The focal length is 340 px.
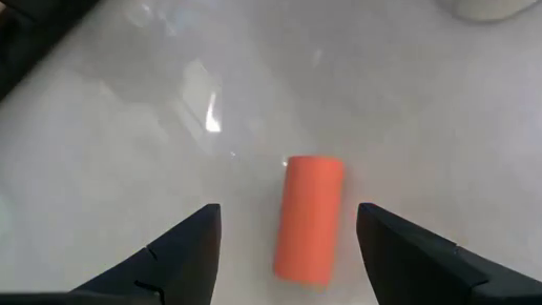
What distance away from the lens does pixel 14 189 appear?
289mm

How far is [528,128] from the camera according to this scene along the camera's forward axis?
172mm

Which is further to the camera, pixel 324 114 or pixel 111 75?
pixel 111 75

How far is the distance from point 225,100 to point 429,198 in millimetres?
142

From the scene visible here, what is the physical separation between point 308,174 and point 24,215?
249 millimetres

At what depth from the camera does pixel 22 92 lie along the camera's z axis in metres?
0.320

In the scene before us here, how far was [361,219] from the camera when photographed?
10.4 centimetres

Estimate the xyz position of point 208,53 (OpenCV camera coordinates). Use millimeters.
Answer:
(-46, -73, 254)

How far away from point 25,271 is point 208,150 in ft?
0.592

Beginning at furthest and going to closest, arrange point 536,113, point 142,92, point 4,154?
point 4,154
point 142,92
point 536,113

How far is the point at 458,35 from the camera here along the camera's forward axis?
196 millimetres

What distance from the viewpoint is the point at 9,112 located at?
0.318 meters

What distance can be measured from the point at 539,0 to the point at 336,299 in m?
0.192

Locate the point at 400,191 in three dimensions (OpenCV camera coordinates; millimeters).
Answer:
(70, 21, 185)

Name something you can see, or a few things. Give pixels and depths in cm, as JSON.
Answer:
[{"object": "lone orange-red block", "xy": [310, 219], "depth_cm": 17.0}]

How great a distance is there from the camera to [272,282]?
0.641 ft

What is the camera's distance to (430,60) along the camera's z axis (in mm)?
198

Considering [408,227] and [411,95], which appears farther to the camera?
[411,95]
